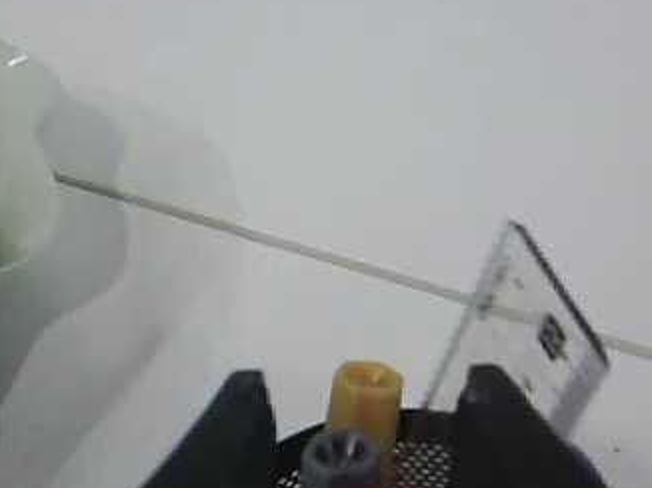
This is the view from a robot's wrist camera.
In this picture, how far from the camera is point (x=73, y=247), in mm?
About 366 mm.
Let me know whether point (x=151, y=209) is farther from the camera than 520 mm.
Nope.
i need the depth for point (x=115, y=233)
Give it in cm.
About 36.9 cm.
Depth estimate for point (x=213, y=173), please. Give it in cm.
About 38.7 cm.
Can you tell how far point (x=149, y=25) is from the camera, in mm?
About 469 mm.
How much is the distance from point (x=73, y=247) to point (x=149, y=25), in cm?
About 14.8 cm.
